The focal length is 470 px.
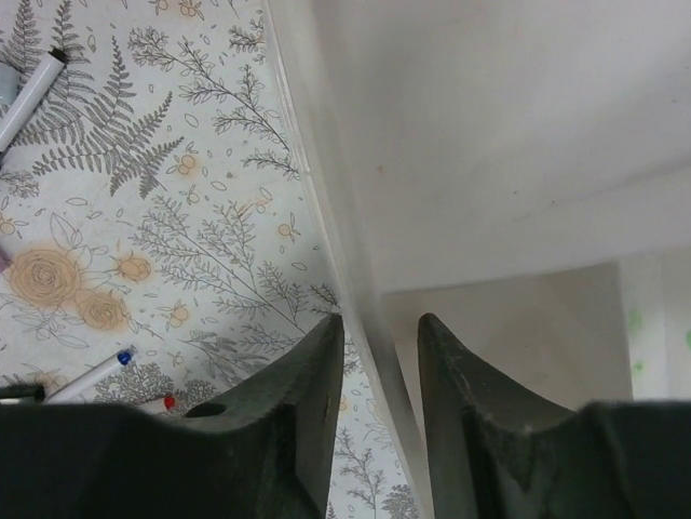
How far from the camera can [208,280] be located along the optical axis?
1.135 ft

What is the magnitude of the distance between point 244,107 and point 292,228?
0.09 metres

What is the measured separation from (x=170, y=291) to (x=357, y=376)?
0.16 meters

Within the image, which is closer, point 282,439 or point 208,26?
point 282,439

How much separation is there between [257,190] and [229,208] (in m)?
0.02

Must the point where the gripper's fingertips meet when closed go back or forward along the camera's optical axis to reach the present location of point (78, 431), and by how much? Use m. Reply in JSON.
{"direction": "back", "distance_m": 0.115}

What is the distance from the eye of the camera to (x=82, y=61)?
0.978 feet

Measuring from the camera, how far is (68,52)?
296 mm

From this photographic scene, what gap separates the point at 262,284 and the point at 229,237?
42mm

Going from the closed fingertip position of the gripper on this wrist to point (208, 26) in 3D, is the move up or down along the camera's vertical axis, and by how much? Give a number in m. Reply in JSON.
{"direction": "up", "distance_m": 0.167}

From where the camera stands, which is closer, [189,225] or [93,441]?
[93,441]

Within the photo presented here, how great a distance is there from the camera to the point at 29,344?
34.0 centimetres

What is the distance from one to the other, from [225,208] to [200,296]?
0.223ft

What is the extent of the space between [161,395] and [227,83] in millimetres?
232

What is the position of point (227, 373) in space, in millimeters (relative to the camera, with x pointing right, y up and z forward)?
(-90, -88, 367)

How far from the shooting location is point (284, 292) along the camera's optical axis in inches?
14.03

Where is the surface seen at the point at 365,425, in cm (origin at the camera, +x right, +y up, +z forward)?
(1.8, -14.2, 39.8)

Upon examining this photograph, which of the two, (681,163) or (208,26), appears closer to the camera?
(681,163)

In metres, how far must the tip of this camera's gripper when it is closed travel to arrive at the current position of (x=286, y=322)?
0.22

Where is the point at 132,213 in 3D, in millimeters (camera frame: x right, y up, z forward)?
(-143, 31, 326)

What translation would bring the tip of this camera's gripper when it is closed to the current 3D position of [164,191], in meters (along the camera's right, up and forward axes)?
(-0.132, 0.065, 0.177)

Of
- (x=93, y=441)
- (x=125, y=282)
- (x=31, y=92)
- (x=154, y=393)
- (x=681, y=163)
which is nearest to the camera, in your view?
(x=93, y=441)

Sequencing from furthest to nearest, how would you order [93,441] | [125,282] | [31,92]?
[125,282]
[31,92]
[93,441]

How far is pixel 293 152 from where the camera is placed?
0.33 m

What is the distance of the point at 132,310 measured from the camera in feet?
1.13

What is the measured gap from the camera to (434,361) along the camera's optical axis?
10.5cm

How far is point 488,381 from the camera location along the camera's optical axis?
86mm
